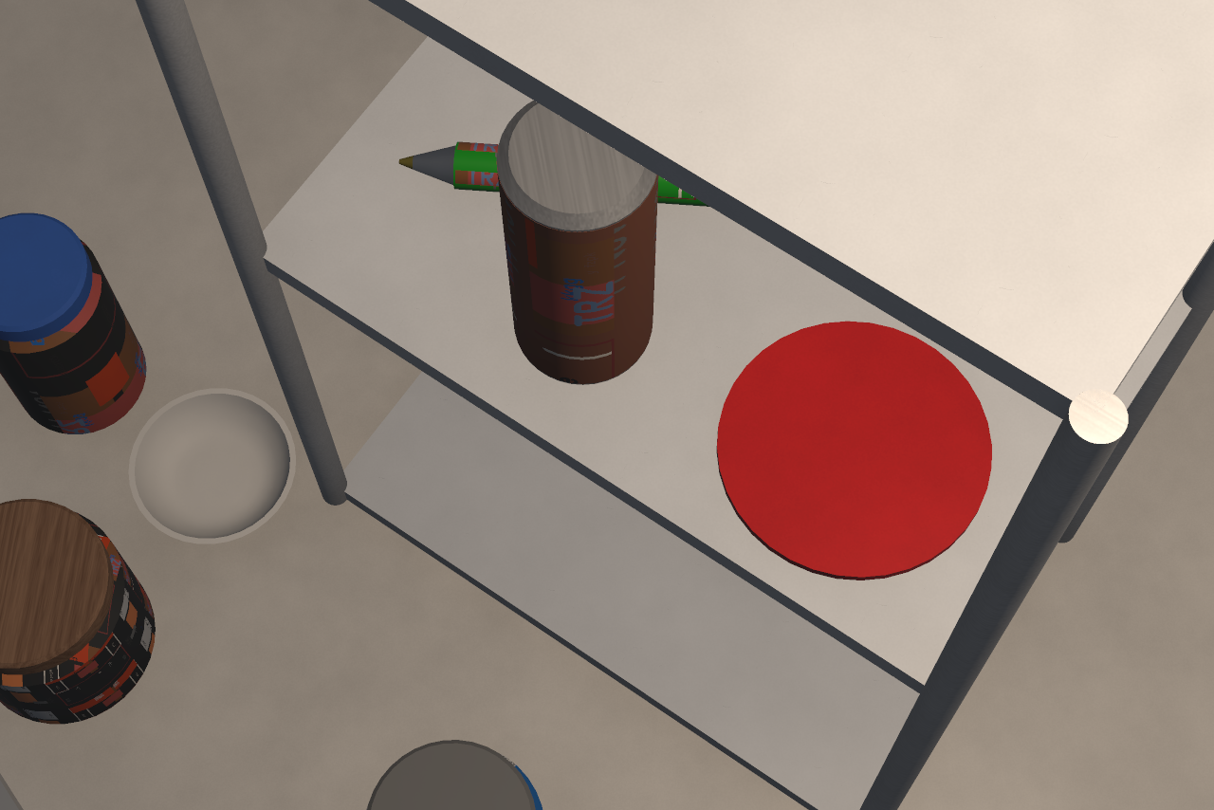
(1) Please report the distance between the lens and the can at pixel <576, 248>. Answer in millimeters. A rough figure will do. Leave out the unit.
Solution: 684
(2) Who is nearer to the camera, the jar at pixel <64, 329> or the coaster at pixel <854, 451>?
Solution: coaster
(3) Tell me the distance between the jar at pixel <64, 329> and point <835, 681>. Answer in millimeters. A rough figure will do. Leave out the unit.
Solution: 405
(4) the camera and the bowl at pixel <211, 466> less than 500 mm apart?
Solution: No
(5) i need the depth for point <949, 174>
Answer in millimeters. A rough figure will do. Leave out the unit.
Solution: 529
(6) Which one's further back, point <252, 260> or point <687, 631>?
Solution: point <687, 631>
